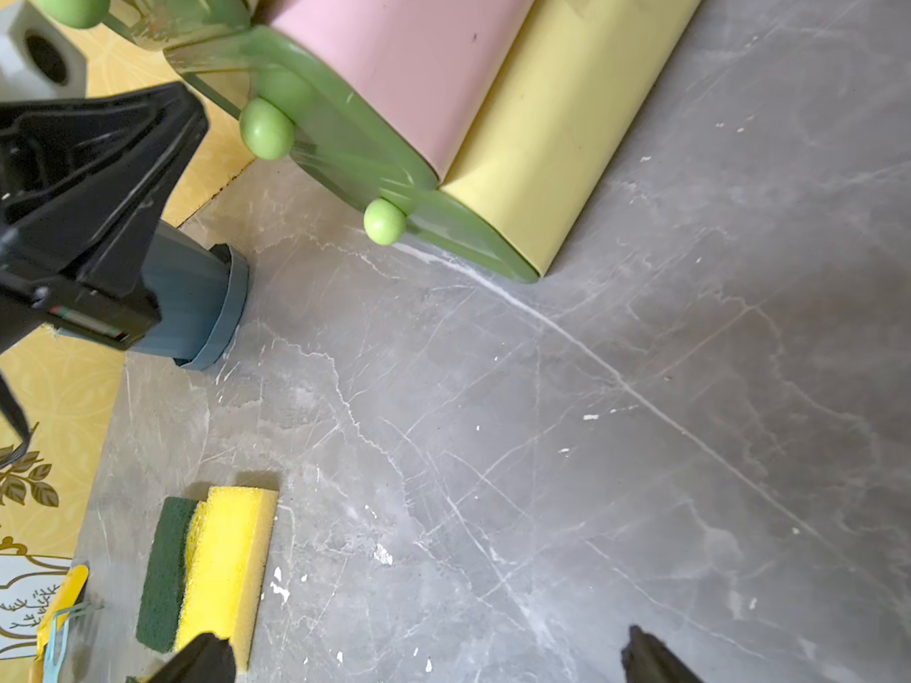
<question>Suppose someone at the camera is told the pale sponge near (226, 545) is rightward of the round light green knob near (384, 218). Were they told the truth?</question>
<answer>No</answer>
<question>Sweeping the pale sponge near (226, 545) farther from the round light green knob near (384, 218): fingers go on which side of the pale sponge near (226, 545), left or right, in the camera view?</question>
<answer>Right</answer>
